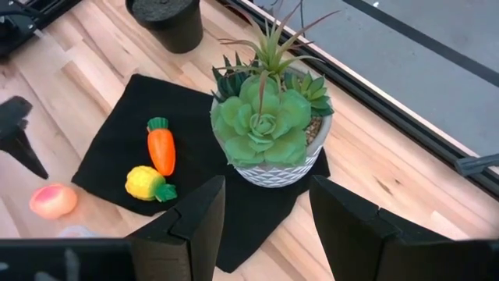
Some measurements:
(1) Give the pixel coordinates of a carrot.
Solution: (161,148)
